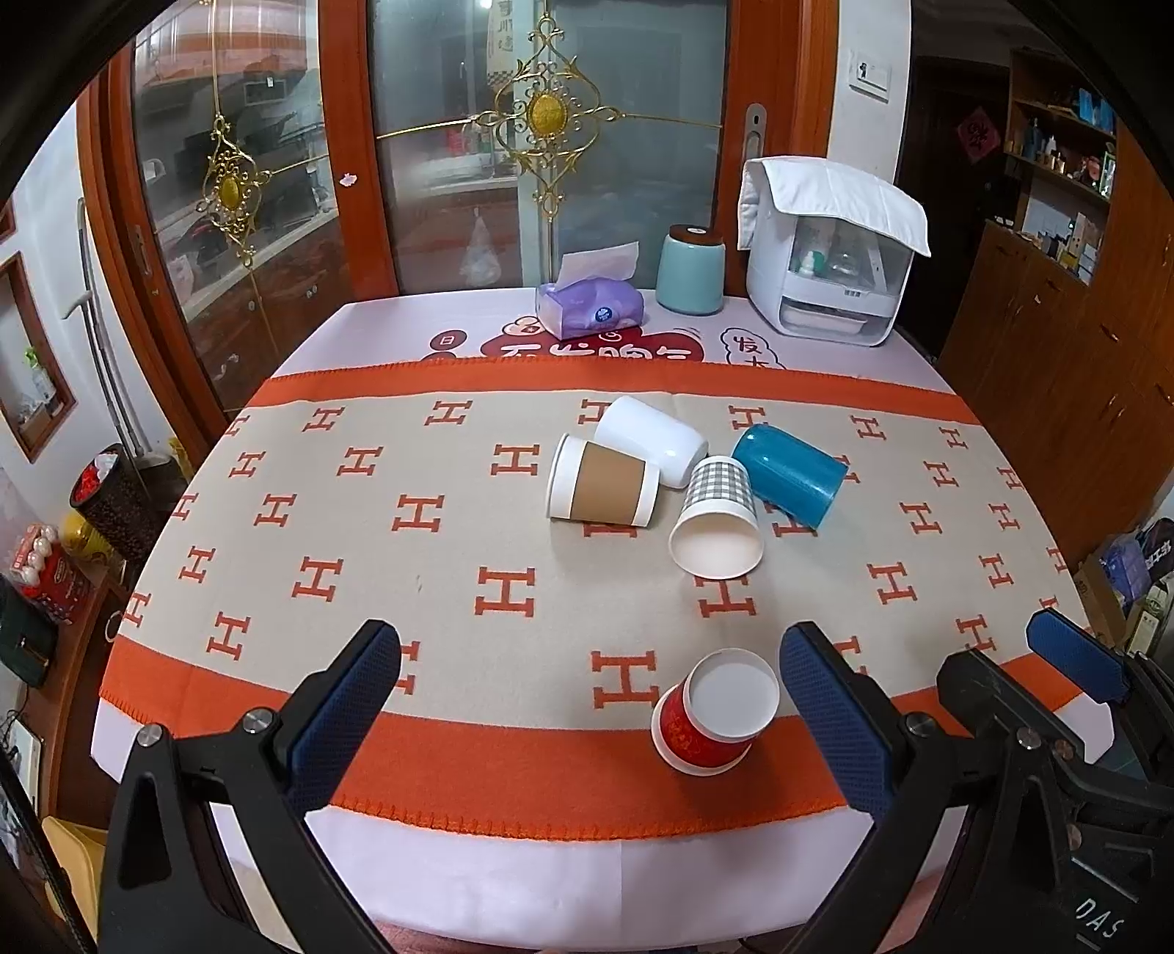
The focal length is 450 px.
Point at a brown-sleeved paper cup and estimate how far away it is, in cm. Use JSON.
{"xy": [596, 485], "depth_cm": 35.6}
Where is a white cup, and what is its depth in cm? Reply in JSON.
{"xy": [633, 428], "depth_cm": 40.4}
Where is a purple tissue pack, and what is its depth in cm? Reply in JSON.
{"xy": [593, 306], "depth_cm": 60.0}
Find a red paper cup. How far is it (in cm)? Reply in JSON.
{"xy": [706, 720], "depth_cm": 21.1}
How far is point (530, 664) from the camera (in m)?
0.308
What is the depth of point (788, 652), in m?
0.106
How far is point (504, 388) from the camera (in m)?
0.534
